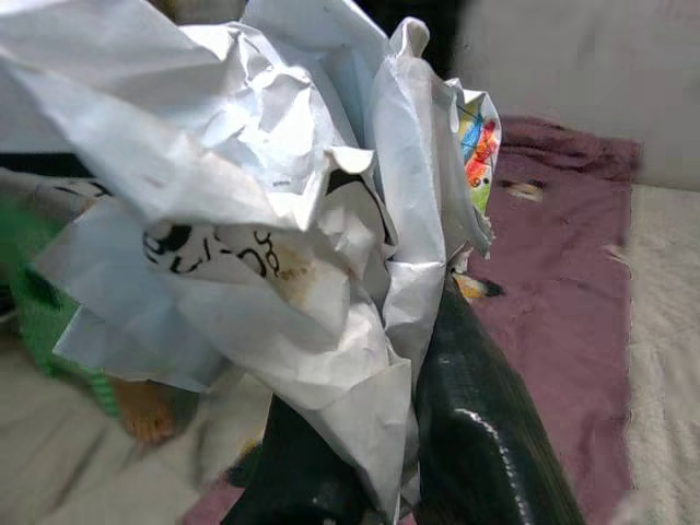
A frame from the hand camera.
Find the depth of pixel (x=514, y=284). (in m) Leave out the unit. 0.760
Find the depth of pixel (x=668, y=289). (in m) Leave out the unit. 0.771
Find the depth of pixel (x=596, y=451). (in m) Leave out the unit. 0.481
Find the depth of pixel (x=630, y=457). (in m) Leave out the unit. 0.501
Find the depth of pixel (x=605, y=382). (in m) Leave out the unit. 0.567
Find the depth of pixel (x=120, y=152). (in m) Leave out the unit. 0.049
